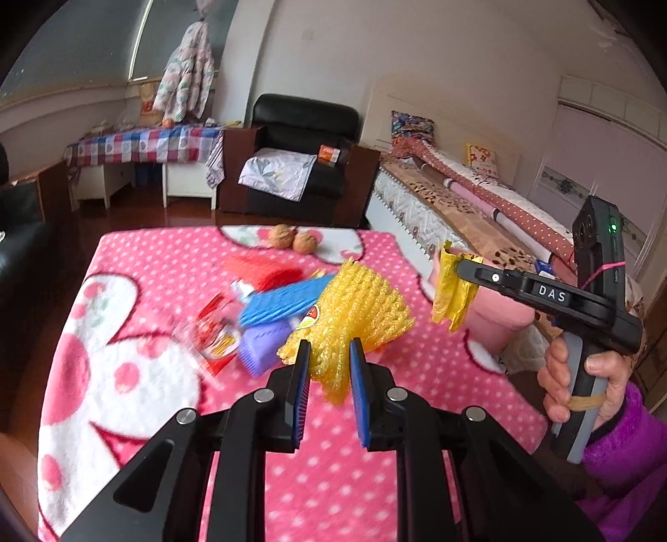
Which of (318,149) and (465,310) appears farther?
(318,149)

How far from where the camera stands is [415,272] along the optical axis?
1.329 ft

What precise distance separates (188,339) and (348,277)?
0.507 ft

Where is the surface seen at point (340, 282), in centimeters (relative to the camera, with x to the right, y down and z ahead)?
(0.5, -0.1, 15.2)

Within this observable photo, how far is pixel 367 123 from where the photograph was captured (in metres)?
1.728

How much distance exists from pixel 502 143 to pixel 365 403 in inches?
114.96

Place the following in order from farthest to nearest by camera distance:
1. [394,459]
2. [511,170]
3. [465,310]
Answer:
[511,170], [465,310], [394,459]

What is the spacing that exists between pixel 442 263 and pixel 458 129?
7.612ft

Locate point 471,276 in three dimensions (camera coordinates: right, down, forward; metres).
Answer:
(0.125, -0.006, 0.206)

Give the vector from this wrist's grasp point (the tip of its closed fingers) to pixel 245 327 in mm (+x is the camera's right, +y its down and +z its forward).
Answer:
(-71, 2, 74)

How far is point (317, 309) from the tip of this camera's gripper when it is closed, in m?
0.024

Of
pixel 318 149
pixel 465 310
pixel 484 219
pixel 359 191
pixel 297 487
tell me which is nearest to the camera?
pixel 297 487

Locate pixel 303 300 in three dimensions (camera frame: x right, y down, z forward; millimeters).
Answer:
(-23, 14, 208)

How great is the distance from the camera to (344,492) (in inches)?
5.66

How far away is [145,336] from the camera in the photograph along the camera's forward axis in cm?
20.4

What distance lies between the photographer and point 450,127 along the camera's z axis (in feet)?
5.835

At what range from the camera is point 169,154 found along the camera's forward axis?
1.159 meters

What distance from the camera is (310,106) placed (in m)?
1.589

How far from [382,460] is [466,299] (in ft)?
0.545

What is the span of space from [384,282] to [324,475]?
15.0cm

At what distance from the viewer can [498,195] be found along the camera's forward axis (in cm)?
85.8

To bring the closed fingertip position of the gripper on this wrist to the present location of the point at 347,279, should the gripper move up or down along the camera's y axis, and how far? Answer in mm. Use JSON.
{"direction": "up", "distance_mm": 37}

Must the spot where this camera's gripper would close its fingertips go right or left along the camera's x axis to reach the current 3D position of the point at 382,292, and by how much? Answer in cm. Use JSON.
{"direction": "right", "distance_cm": 3.0}

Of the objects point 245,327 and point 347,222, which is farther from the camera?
point 347,222

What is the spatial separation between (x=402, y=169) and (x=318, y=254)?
1166 mm

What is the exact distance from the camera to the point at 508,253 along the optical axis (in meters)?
0.637
